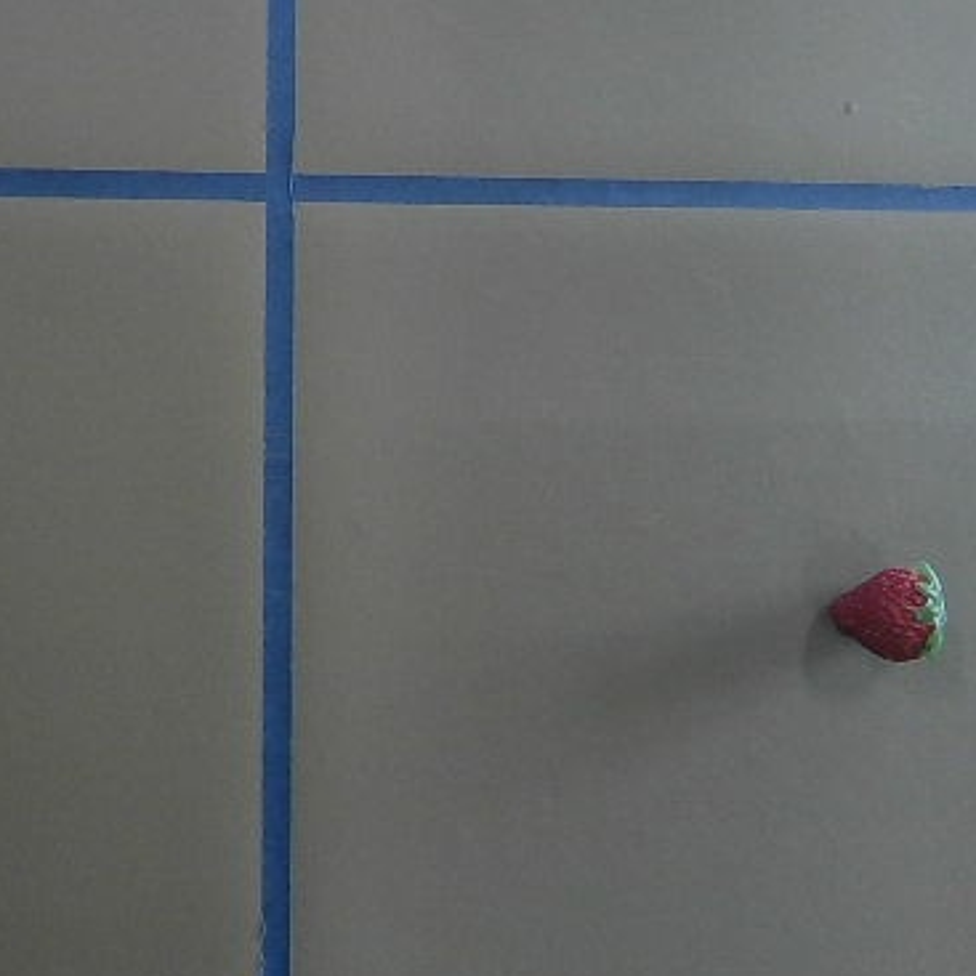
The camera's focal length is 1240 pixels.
the strawberry, width

39 mm

How far away does the strawberry sit from the point where this was shot?

Roughly 415 mm.

